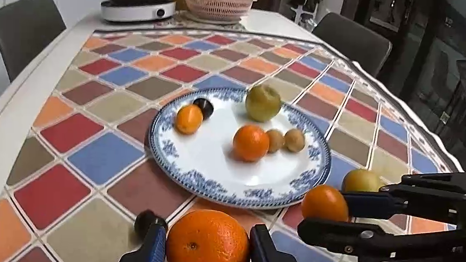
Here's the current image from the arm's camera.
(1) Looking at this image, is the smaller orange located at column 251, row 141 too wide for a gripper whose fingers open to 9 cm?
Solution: no
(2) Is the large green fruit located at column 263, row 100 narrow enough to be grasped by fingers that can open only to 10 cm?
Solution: yes
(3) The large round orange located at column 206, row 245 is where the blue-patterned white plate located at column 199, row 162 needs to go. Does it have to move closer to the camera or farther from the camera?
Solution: closer
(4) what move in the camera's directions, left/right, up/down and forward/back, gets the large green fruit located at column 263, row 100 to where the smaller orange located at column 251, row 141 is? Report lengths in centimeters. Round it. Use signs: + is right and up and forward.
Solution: (-3, -6, -5)
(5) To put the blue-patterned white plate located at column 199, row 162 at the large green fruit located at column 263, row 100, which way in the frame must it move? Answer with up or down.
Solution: up
